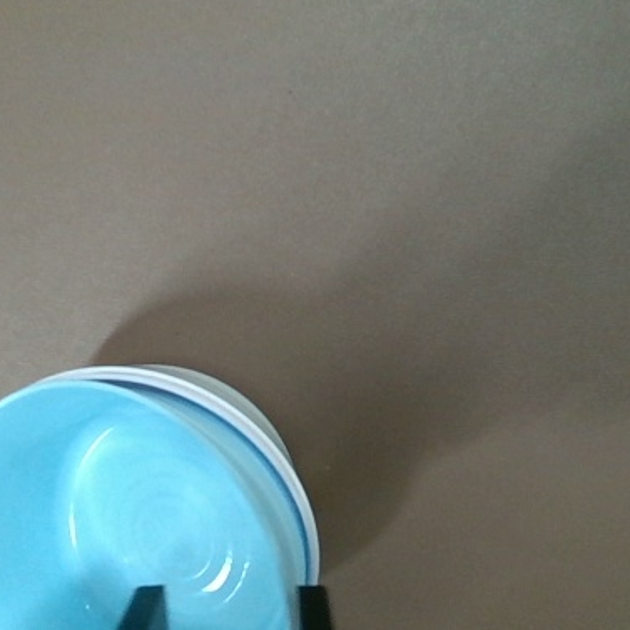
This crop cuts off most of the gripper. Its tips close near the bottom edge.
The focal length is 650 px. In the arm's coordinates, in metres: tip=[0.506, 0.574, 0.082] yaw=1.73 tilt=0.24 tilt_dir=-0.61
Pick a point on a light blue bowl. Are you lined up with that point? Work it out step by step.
Light blue bowl: at (92, 490)
Spot straight below the gripper: (260, 535)
Offset right in the image ≈ -0.057 m
Offset up in the image ≈ 0.011 m
Image right, in the arm's axes = (cos(yaw), sin(yaw)) = (cos(1.73), sin(1.73)) = (-0.159, 0.987)
Image up, in the arm's axes = (-sin(yaw), cos(yaw)) = (-0.987, -0.159)
Move = offset right × image right + offset up × image up = -0.057 × (-0.159, 0.987) + 0.011 × (-0.987, -0.159) = (-0.002, -0.058) m
Goal = tip + move = (0.506, 0.574) + (-0.002, -0.058) = (0.504, 0.516) m
Length of the move = √((-0.002)² + (-0.058)²) = 0.058 m
Lined up (within 0.02 m)? 0.058 ≥ 0.02, so no
